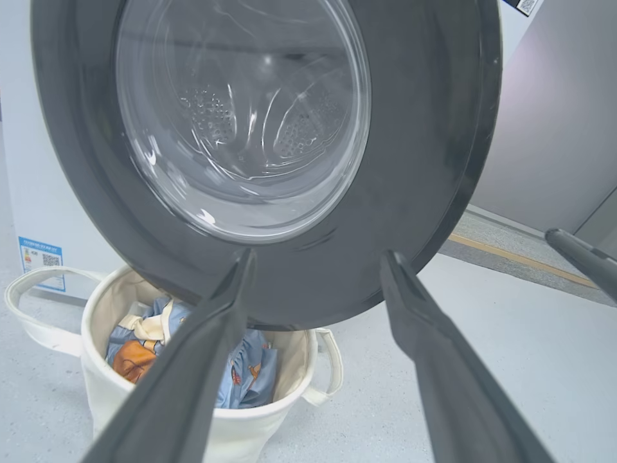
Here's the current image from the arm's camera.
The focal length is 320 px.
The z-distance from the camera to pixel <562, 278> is 4.5 feet.
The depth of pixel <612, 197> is 5.0 feet.
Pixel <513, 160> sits 4.7 feet from the camera.
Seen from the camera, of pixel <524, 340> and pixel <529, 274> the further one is pixel <529, 274>.
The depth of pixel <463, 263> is 4.3 feet.
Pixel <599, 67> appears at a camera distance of 3.9 feet.
